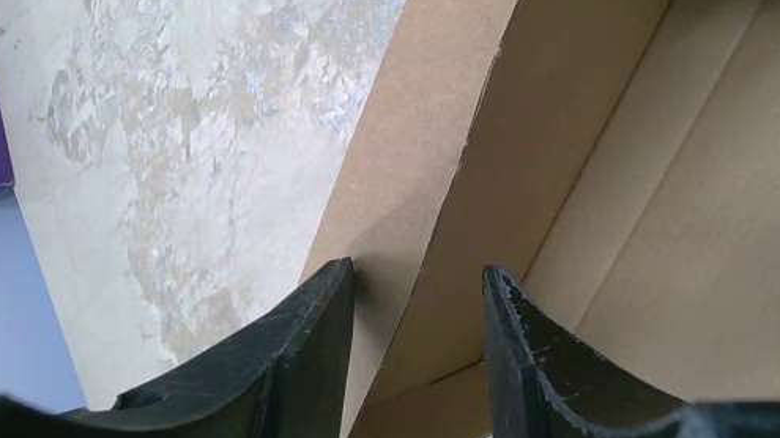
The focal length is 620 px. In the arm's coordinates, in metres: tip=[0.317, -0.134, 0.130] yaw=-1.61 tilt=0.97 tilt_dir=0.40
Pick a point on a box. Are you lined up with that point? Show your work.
Box: pixel (692, 144)
Where the gripper would land, going straight down: (419, 275)
Gap right in the image: about 0.043 m
Gap up in the image: about 0.036 m
Image right, in the arm's axes = (cos(yaw), sin(yaw)) = (cos(-1.61), sin(-1.61)) = (-0.039, -0.999)
Image up, in the arm's axes = (-sin(yaw), cos(yaw)) = (0.999, -0.039)
Move = gap right * image right + gap up * image up = 0.043 * (-0.039, -0.999) + 0.036 * (0.999, -0.039) = (0.034, -0.044) m
New position = tip + move = (0.317, -0.134) + (0.034, -0.044) = (0.351, -0.178) m
Distance to move = sqrt(0.034^2 + (-0.044)^2) = 0.056 m
Lined up (within 0.02 m)? 0.056 >= 0.02, so no
